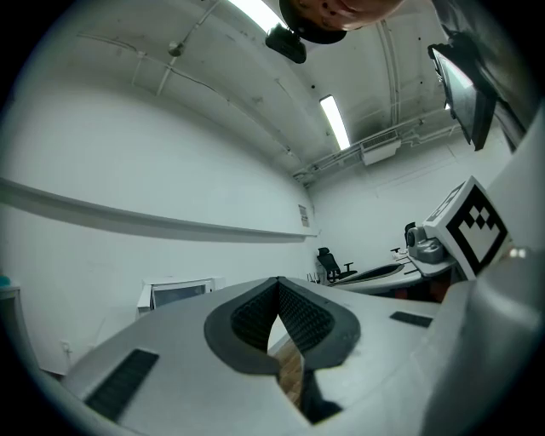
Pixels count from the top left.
Input: Determine whether the microwave at (177,294) is positioned at a distance of less than 1.1 m from the camera. (yes/no)
Output: yes
Input: I need to know: is pixel (248,106) over 0.7 m from the camera? (yes/no)
Output: yes
Input: how about pixel (332,128), is it farther than 4 m from the camera
(yes/no)
Output: no
Input: Need the farther of pixel (180,232) and pixel (252,142) from the camera. Answer in a sentence.
Output: Pixel (252,142) sits farther back.
Input: Measure pixel (283,144) to the microwave at (177,294), straight line. Report lengths in m. Tell me briefly.
Output: Looks like 2.36 m.
Input: Is pixel (389,185) or pixel (311,126) the nearer one? Answer in a sentence.
Output: Pretty sure it's pixel (311,126).
Input: Pixel (389,185) and pixel (311,126): distance (m)? Answer in a sentence.
Output: My estimate is 2.22 m.
Input: what depth is pixel (283,144) at
Report lengths in m. Tell me briefly.
Output: About 2.05 m.
